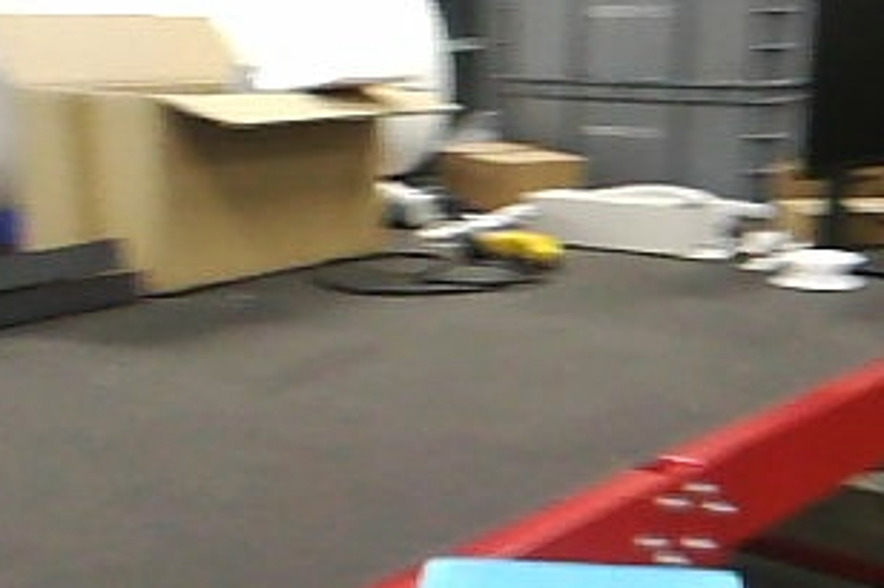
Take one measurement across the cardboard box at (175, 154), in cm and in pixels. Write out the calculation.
Actual size ~ 48.3 cm
Endpoints: (19, 100), (377, 224)
Size in the image = sqrt((377 - 19)**2 + (224 - 100)**2) = 379 px
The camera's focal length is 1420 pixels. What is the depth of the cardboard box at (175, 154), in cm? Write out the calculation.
Distance from the camera = focal length * actual size / size in the image = 1420 * 48.3 / 379 = 181.0 cm
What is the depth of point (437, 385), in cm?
137.9
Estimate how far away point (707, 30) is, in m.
2.279
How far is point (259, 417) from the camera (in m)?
1.289
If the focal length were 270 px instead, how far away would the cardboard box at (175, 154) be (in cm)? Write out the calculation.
Distance from the camera = focal length * actual size / size in the image = 270 * 48.3 / 379 = 34.4 cm
